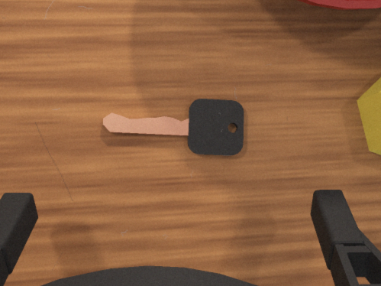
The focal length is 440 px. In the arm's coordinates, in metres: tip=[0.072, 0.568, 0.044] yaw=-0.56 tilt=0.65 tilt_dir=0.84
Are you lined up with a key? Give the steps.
Key: pixel (197, 128)
Spot straight below the gripper: (170, 200)
Gap right in the image ~ 0.010 m
Gap up in the image ~ 0.027 m
Image right, in the arm's axes = (cos(yaw), sin(yaw)) = (cos(-0.56), sin(-0.56)) = (0.847, -0.531)
Image up, in the arm's axes = (-sin(yaw), cos(yaw)) = (0.531, 0.847)
Move = gap right * image right + gap up * image up = 0.010 * (0.847, -0.531) + 0.027 * (0.531, 0.847) = (0.023, 0.018) m
Target = tip + move = (0.072, 0.568) + (0.023, 0.018) = (0.095, 0.586) m
Length of the move = sqrt(0.023**2 + 0.018**2) = 0.029 m
Lined up (within 0.02 m)? 0.029 >= 0.02, so no
